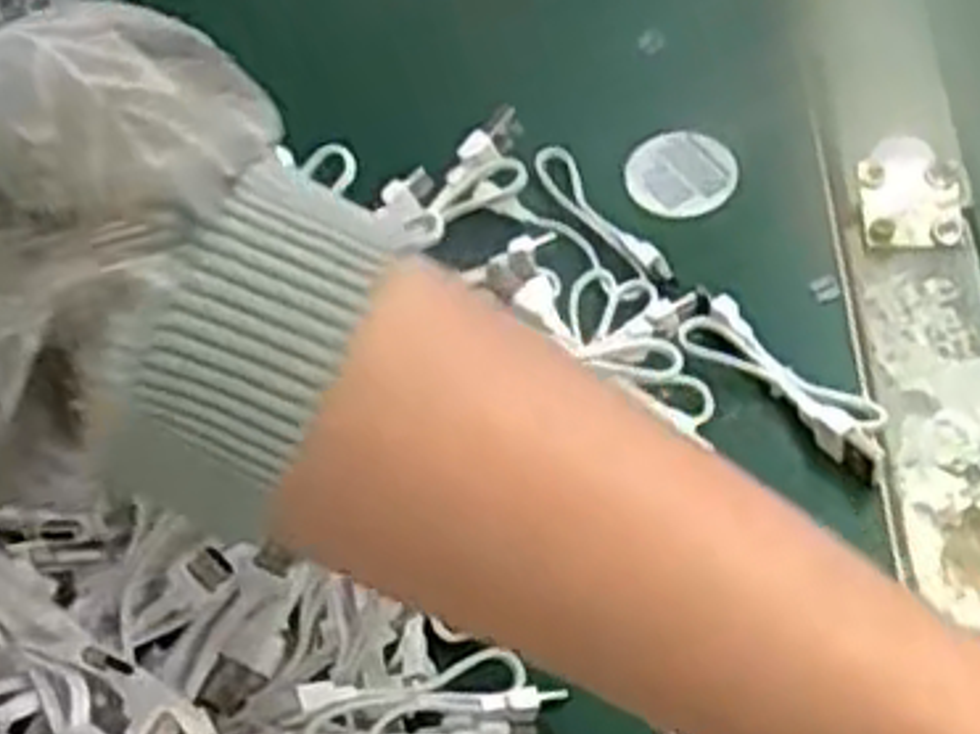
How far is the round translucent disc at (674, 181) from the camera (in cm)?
47.3
